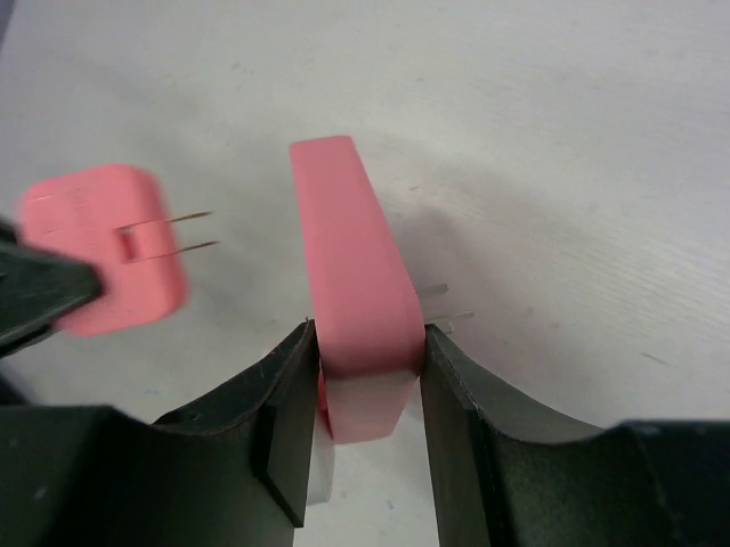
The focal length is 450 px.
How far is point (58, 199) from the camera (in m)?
0.172
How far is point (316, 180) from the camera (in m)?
0.171
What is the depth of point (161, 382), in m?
0.359
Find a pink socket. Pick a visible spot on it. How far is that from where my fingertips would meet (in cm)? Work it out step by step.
Where the fingertips would meet: pixel (369, 334), depth ≈ 14.9 cm
Pink socket: pixel (99, 215), depth ≈ 17.1 cm
Forward = object depth - fingertip depth = 17.1 - 14.9 = 2.2 cm
Right of the fingertips ≈ -10.4 cm
Down from the fingertips ≈ -4.3 cm
Total distance = sqrt(forward^2 + right^2 + down^2) = sqrt(2.2^2 + (-10.4)^2 + (-4.3)^2) = 11.5 cm
